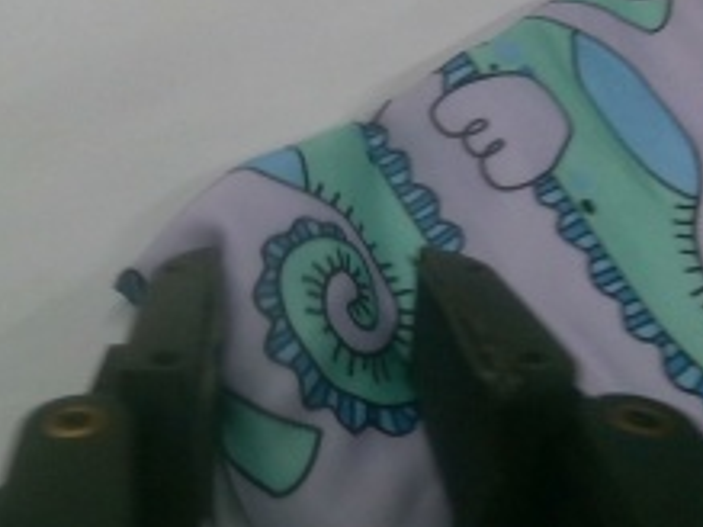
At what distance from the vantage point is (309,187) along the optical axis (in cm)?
11.5

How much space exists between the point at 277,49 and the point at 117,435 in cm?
10.6

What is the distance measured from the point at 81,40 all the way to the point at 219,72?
29 millimetres

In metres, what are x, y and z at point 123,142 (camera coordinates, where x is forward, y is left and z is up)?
(0.126, 0.043, 0.023)

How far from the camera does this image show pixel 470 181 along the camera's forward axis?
12.3cm

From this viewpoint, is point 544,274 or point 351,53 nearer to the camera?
point 544,274

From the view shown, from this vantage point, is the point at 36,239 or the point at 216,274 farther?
the point at 36,239

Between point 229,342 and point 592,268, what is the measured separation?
0.063m

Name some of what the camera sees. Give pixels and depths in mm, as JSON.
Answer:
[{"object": "cloth", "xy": [659, 204], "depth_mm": 127}]

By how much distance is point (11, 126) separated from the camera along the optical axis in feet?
0.402

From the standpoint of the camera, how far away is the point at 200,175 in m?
0.127

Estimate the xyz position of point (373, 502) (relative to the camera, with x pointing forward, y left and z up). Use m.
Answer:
(0.079, -0.002, -0.027)

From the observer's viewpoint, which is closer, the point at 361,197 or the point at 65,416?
the point at 65,416

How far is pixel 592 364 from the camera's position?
111 mm

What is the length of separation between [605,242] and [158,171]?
78 millimetres

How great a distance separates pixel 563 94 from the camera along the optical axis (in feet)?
0.443

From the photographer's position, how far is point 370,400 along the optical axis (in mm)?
87

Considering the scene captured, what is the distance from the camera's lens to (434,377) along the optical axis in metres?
0.084
